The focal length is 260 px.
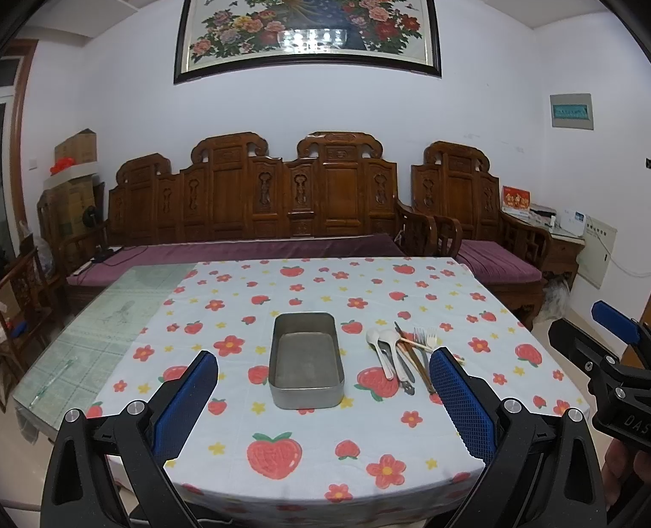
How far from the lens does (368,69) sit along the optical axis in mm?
1327

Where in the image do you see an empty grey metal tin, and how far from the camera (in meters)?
(306, 362), 0.483 meters

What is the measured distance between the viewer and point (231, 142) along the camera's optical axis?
1457 millimetres

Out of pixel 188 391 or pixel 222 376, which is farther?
pixel 222 376

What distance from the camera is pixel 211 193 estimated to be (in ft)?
5.01

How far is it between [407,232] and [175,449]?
1393 millimetres

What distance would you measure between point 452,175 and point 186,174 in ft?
5.78

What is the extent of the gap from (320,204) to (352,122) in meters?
0.58

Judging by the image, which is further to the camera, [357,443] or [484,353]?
[484,353]

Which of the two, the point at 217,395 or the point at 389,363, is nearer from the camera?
the point at 217,395

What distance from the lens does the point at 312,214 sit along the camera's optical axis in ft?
5.13

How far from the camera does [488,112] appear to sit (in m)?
1.40

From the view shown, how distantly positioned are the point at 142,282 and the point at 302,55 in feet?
5.15

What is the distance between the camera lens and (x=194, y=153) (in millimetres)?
1463

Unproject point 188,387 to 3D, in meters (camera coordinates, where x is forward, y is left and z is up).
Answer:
(0.078, 0.050, -0.044)

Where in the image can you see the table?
[281,431]

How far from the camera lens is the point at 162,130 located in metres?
1.40

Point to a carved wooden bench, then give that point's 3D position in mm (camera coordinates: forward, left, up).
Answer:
[256,210], at (1552, 424, 333)

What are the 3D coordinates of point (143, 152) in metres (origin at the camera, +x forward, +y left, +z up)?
(1.444, 1.319, 0.840)

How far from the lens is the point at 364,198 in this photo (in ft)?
5.12
